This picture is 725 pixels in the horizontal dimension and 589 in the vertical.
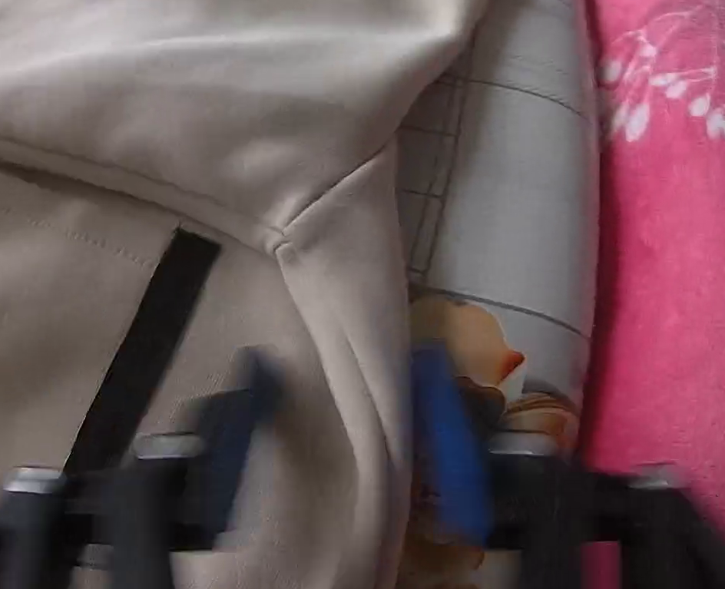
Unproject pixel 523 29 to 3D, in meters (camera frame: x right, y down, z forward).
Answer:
(0.081, -0.127, 0.195)

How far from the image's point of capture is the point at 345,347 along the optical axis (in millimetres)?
114

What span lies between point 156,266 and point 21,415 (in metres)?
0.065

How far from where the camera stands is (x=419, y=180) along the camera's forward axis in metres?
0.150

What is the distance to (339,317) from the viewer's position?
116 mm

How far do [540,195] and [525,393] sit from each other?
0.070 m

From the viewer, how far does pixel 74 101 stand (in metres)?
0.124

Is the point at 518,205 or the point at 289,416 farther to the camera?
the point at 518,205

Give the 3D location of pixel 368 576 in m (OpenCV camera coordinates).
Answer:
(0.002, 0.070, 0.102)

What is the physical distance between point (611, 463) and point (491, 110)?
13.6cm

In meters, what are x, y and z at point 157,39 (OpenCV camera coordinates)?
(-0.073, -0.090, 0.139)

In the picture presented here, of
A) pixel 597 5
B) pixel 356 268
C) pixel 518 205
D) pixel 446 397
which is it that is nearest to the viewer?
pixel 446 397

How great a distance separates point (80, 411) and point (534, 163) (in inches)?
6.76

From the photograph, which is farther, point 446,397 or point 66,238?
point 66,238

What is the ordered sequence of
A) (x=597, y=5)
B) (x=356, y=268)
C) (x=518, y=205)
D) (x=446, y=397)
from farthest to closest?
(x=597, y=5) → (x=518, y=205) → (x=356, y=268) → (x=446, y=397)

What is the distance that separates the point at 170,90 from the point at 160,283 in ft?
0.199

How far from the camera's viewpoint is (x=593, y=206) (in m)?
0.164

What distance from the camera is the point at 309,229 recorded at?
0.126m

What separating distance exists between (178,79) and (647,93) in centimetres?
22.5

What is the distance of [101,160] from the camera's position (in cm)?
12.8

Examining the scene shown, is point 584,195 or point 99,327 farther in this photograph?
point 584,195

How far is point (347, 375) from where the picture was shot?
0.370 feet

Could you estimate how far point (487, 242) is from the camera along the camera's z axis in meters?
0.145
